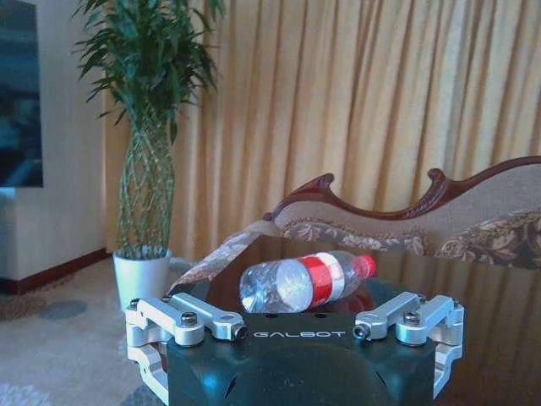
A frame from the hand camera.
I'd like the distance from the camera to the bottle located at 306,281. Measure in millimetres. Roughly 376 millimetres
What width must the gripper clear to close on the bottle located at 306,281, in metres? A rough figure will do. Roughly 0.06 metres
